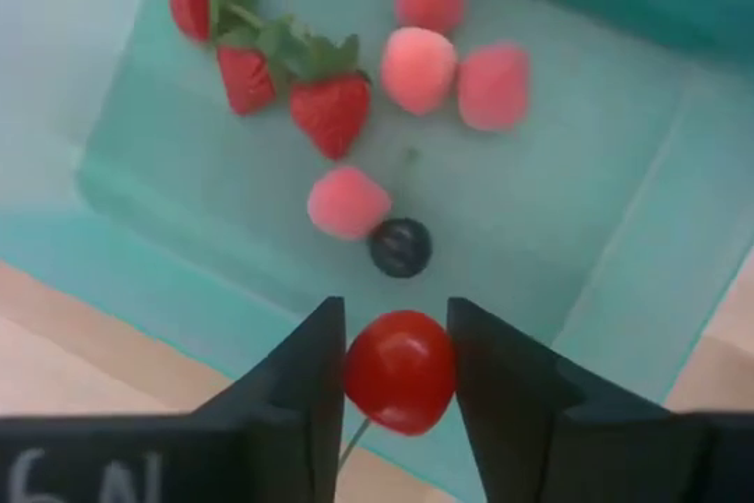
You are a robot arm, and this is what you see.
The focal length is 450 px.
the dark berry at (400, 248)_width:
2.5cm
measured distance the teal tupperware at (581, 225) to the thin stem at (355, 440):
14.0cm
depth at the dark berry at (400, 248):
18.5cm
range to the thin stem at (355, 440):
21.1cm
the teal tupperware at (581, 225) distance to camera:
19.4cm
